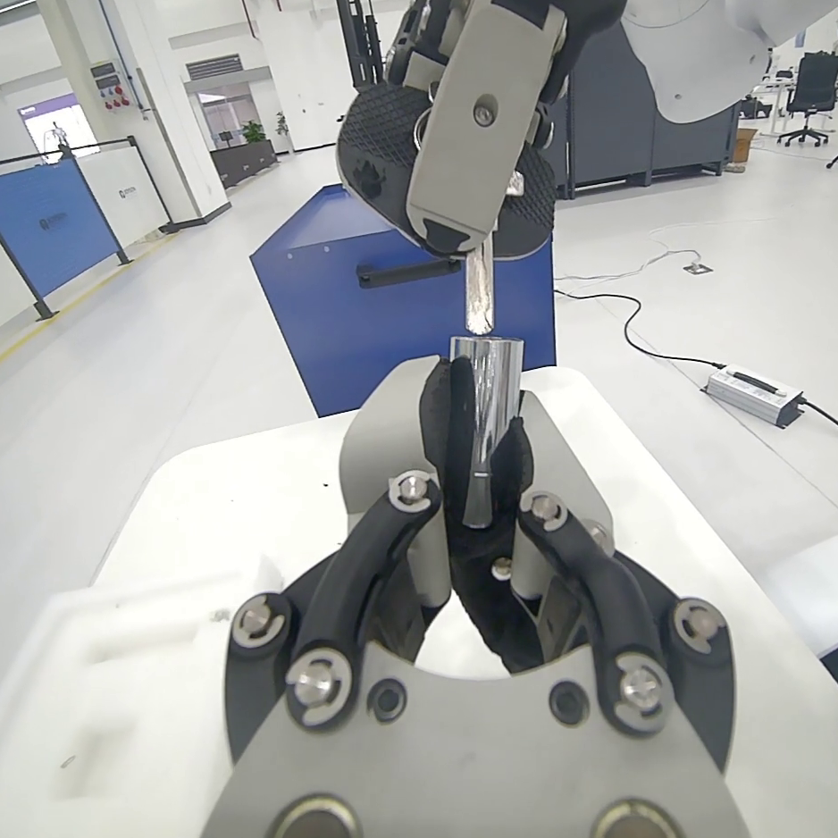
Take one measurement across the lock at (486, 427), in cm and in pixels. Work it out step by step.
Physical size ~ 4.7 cm
Edges: (486, 337), (486, 526)
Size in the image = 526 - 337 = 189 px
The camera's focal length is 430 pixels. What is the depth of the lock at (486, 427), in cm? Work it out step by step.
Depth = focal length * physical size / size in the image = 430 * 4.7 / 189 = 10.7 cm
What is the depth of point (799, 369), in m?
1.568
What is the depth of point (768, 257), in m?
2.439
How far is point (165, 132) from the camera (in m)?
4.714
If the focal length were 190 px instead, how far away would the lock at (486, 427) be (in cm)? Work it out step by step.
Depth = focal length * physical size / size in the image = 190 * 4.7 / 189 = 4.7 cm
